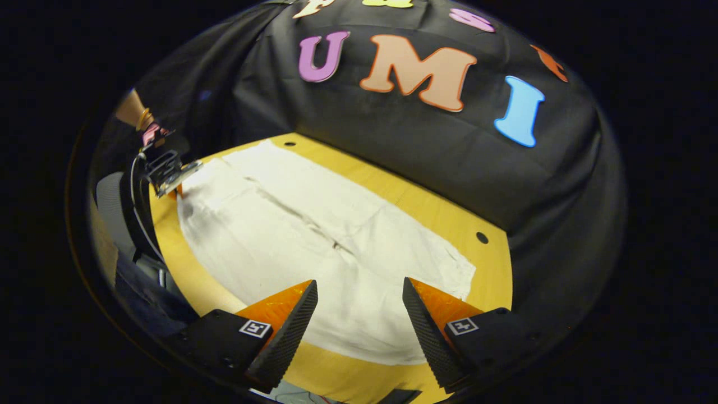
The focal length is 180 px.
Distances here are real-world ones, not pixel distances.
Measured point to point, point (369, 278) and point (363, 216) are 18.0 cm apart.
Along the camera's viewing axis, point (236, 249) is 27.1 cm out.
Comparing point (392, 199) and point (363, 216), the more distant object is point (392, 199).
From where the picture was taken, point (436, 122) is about 49.6 cm away.
